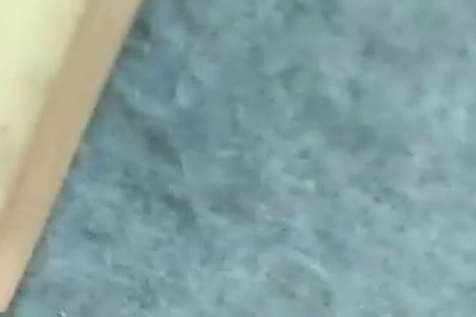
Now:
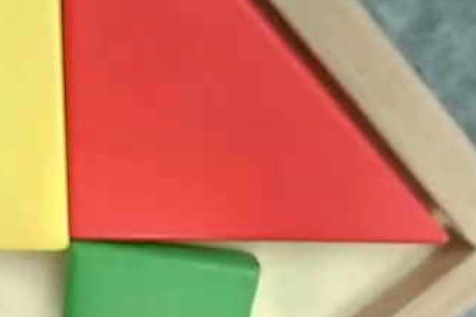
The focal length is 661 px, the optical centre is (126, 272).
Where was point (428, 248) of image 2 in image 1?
out of view
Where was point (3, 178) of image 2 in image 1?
out of view
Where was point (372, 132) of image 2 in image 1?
out of view
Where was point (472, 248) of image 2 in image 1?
out of view
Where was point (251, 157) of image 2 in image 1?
out of view
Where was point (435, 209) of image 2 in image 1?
out of view
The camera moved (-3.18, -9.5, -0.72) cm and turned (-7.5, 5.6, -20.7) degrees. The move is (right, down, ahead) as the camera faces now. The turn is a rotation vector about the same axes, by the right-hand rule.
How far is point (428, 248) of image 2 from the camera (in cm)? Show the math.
Match in image 1: out of view, so can't triangulate
Depth by eye ≈ 12.6 cm
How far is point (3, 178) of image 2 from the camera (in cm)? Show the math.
Match in image 1: out of view, so can't triangulate
Depth by eye ≈ 11.6 cm
